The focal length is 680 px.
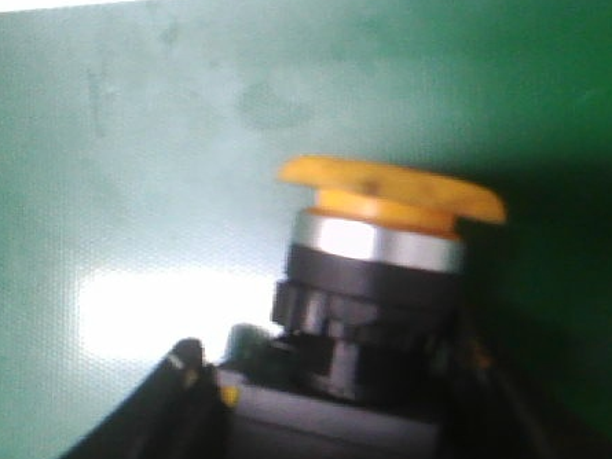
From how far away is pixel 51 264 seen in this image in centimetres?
13.9

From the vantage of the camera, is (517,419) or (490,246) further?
(490,246)

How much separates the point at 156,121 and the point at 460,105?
0.199 ft

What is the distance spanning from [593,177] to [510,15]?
3.5cm

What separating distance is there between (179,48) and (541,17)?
71 millimetres

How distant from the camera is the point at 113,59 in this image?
5.47 inches

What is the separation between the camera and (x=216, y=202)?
134 millimetres

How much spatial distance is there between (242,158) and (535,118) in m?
0.06

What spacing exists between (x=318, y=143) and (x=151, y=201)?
0.116 feet

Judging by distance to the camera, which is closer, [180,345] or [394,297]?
[394,297]

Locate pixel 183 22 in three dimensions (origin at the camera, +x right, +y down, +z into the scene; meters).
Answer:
(-0.025, -0.042, 0.137)

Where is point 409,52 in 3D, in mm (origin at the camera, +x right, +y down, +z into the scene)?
(20, -35, 131)

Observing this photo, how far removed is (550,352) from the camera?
124 mm

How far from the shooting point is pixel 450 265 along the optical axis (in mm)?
100

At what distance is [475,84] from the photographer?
0.423 feet

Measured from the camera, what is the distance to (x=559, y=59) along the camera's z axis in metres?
0.13

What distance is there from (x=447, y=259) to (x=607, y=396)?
48mm

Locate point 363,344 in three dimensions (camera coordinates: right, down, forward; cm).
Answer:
(0.8, 1.6, 9.8)

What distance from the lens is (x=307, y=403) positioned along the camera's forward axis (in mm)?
96

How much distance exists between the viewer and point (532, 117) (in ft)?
0.42

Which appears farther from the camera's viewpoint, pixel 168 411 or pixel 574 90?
pixel 574 90
